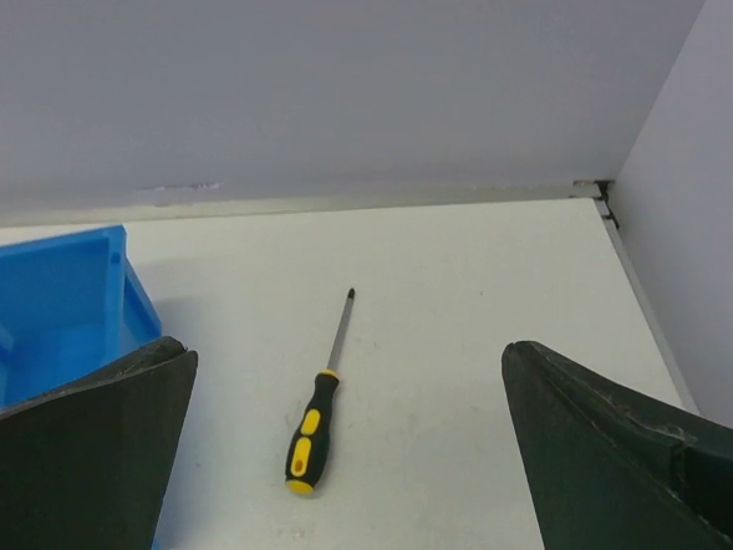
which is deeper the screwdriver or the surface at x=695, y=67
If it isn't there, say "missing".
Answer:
the surface at x=695, y=67
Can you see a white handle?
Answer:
nope
